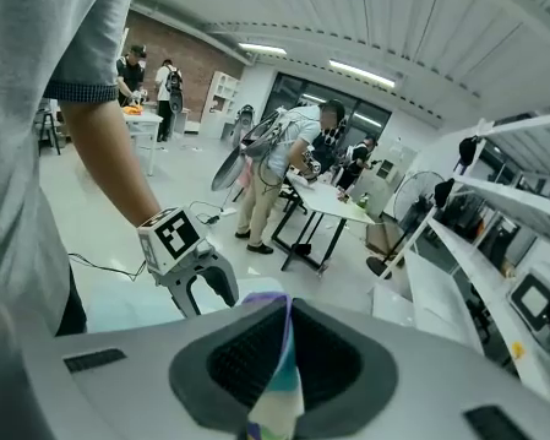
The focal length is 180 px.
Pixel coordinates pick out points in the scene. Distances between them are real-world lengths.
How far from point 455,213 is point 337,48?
14.484ft

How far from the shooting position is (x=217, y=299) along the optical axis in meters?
0.56

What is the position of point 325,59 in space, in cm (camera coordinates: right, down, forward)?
(103.7, -346.8, 310.3)

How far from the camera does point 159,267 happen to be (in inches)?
9.05

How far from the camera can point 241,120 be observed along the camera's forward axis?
421.4 centimetres

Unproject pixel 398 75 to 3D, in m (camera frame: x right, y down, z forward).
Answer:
(2.111, -2.498, 2.263)

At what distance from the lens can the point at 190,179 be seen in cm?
253.8

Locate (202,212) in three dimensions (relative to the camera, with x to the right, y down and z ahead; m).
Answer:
(-0.813, -0.078, 2.021)

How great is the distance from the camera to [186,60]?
3.26m

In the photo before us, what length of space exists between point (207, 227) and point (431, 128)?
4.95 m

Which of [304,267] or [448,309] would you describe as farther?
[304,267]

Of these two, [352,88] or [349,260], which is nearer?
[349,260]

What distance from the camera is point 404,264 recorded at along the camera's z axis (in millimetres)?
2463

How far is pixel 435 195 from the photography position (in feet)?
3.92

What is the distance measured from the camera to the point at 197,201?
2.17 m

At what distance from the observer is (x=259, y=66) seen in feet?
14.42

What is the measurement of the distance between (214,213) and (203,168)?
136.0cm

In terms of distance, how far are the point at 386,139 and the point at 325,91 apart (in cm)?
207.4

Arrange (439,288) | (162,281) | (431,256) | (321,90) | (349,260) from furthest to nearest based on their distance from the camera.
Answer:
(321,90) > (431,256) > (349,260) > (439,288) > (162,281)

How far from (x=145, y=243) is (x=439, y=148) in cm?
511.0

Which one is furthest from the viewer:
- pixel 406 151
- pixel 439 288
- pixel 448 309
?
pixel 406 151

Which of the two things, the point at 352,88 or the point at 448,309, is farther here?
the point at 352,88

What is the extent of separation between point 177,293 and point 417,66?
350.0cm
